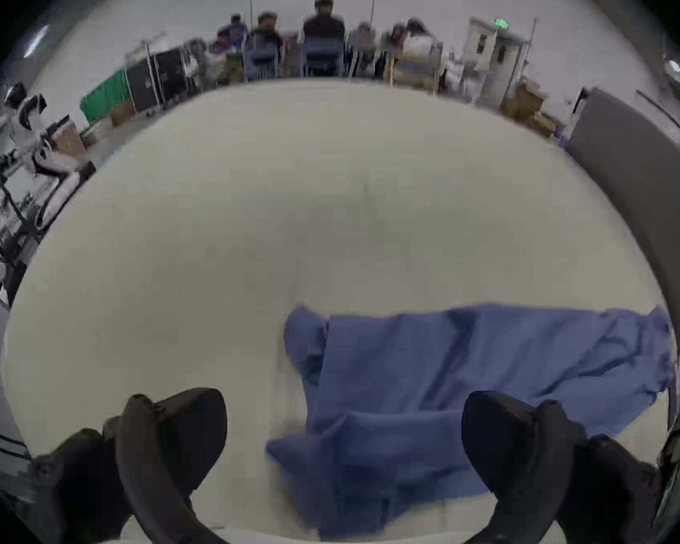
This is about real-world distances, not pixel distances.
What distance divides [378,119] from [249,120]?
1.025 ft

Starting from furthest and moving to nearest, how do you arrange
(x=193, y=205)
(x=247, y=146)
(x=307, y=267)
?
1. (x=247, y=146)
2. (x=193, y=205)
3. (x=307, y=267)

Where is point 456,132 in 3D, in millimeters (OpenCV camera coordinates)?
(300, -370, 480)

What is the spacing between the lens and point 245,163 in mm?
327

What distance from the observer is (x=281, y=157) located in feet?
1.096

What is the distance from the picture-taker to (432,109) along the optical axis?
60.0 centimetres

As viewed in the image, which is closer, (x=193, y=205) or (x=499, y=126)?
(x=193, y=205)

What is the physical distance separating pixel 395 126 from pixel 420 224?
0.342 m

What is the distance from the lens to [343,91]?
657 mm

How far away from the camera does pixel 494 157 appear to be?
416 millimetres

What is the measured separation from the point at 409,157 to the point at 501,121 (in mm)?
855

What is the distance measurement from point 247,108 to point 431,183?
0.592 m

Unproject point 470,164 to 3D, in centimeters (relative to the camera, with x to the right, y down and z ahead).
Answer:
(24.9, -21.2, 36.8)

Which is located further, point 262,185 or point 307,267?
point 262,185

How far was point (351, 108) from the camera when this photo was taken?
51.7 centimetres

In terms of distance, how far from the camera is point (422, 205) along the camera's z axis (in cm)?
27.5

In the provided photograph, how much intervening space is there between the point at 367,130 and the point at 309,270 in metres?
0.363

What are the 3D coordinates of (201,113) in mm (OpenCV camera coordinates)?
(-477, -553, 575)

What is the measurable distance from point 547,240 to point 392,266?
28.3 centimetres

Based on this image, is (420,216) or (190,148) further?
(190,148)

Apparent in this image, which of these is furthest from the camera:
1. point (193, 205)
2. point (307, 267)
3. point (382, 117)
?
point (382, 117)

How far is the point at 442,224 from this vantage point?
25.8 cm

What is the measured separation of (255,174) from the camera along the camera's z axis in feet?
1.000
